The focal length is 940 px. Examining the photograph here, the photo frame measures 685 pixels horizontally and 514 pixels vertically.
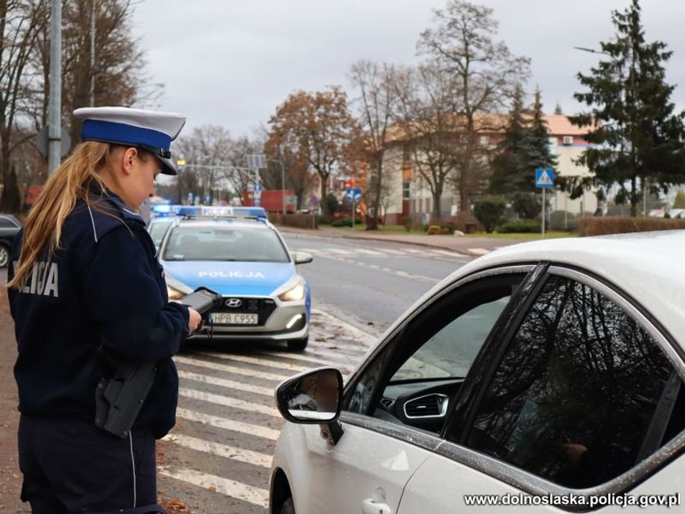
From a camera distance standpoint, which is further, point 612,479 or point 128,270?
point 128,270

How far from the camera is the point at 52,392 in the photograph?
8.46 ft

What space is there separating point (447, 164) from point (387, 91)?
6810 millimetres

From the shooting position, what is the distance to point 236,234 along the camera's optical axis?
1295 cm

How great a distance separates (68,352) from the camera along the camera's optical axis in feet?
8.51

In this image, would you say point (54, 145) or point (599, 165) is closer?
point (54, 145)

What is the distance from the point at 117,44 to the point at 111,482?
37558 mm

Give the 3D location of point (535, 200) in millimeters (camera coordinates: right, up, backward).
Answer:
(14863, 4346, -72250)

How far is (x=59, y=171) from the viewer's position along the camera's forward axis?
278cm

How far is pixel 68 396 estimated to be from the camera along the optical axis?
2557 mm

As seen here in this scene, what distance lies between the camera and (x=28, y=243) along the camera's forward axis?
2.70 m

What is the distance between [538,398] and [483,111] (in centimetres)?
5983

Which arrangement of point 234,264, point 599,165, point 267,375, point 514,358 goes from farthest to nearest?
point 599,165
point 234,264
point 267,375
point 514,358

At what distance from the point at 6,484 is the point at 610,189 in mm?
53051

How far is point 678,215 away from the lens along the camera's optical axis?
50438 millimetres

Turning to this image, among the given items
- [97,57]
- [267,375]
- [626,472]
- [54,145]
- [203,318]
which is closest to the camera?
[626,472]

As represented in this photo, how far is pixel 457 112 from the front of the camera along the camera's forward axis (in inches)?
2389

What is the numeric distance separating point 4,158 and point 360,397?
128 feet

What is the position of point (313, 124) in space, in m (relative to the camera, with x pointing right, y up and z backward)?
(-2.43, 11.30, -79.88)

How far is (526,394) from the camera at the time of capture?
7.11 ft

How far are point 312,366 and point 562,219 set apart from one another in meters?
56.6

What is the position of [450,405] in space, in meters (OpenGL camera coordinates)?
(0.29, -0.40, -2.50)

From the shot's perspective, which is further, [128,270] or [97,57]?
[97,57]
